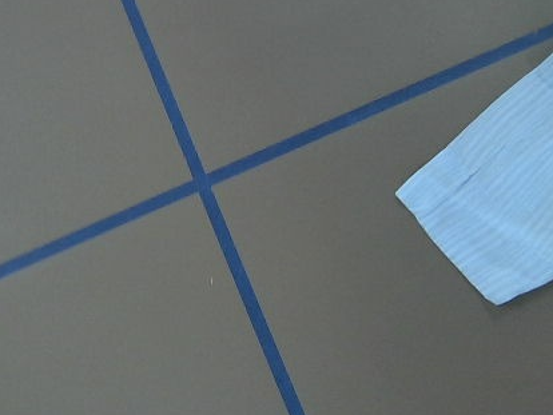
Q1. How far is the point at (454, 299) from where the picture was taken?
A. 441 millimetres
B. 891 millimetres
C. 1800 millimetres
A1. A

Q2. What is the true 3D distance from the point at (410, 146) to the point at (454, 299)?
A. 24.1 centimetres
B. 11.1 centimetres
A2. B

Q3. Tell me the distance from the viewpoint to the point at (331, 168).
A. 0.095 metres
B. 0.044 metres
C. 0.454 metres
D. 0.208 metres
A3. C

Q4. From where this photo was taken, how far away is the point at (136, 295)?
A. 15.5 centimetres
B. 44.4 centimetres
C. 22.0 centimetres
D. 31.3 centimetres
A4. B

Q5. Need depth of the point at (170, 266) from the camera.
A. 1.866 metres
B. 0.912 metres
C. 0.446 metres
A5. C

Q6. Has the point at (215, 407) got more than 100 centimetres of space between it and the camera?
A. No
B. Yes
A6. A

